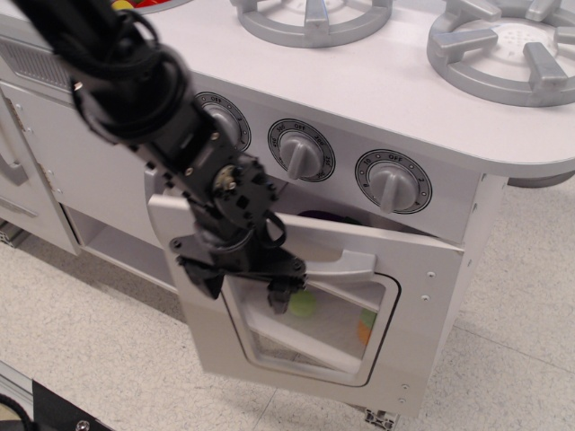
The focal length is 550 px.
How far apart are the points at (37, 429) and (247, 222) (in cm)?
15.6
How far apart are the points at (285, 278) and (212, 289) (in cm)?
7.6
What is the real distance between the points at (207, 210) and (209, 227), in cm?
2.4
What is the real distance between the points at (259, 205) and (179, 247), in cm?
9.7
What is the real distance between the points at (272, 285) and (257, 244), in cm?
3.3
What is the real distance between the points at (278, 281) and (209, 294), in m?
0.077
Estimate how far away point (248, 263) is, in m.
0.381
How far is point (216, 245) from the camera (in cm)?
35.0
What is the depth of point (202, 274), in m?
0.413
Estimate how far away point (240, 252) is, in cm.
36.4
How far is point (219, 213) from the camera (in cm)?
32.3
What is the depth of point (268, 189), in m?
0.339
